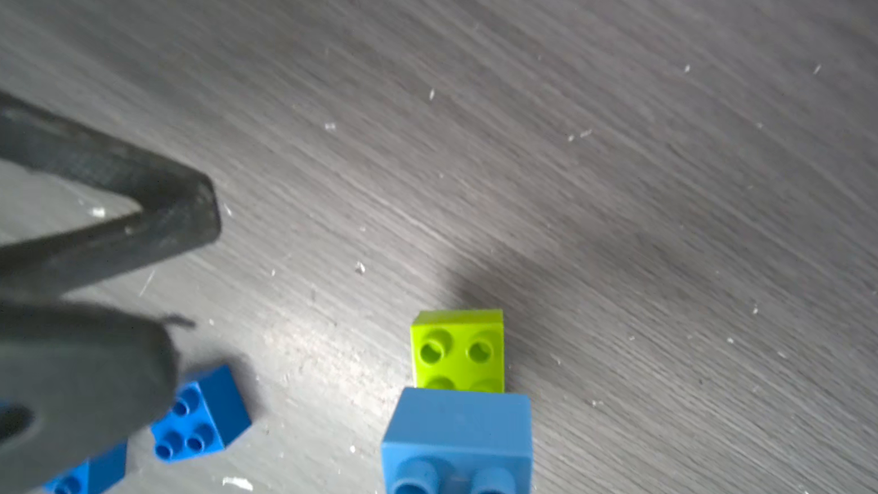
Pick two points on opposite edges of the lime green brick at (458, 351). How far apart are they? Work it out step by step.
True size ~ 2.7 cm
Endpoints: (412, 351), (503, 351)
Size in pixels = 503 - 412 = 91 px
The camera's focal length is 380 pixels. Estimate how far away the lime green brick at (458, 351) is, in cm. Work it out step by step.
Distance = focal length * true size / size in pixels = 380 * 2.7 / 91 = 11.3 cm
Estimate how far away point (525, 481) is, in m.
0.075
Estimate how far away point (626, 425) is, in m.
0.167
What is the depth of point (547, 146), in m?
0.146
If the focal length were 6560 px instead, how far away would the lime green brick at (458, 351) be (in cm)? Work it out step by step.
Distance = focal length * true size / size in pixels = 6560 * 2.7 / 91 = 194.6 cm
